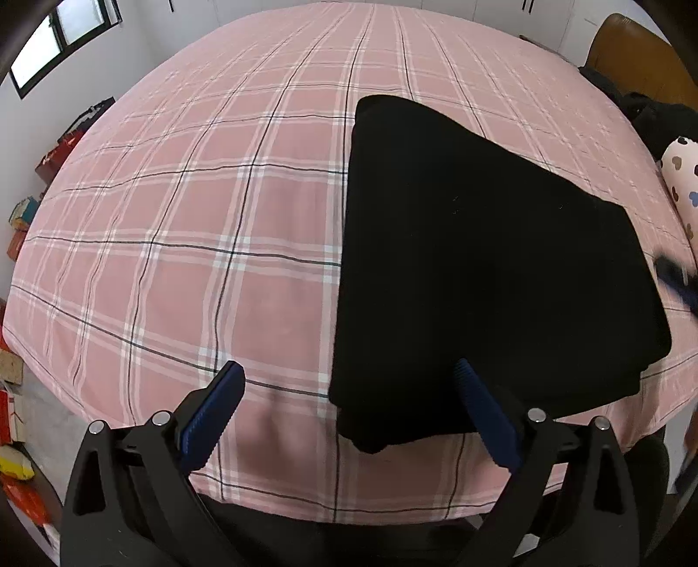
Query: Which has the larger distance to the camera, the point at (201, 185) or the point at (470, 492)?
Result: the point at (201, 185)
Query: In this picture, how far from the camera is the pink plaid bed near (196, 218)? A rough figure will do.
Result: 183 mm
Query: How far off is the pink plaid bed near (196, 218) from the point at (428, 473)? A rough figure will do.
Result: 235 mm
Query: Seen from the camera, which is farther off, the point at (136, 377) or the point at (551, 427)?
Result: the point at (136, 377)
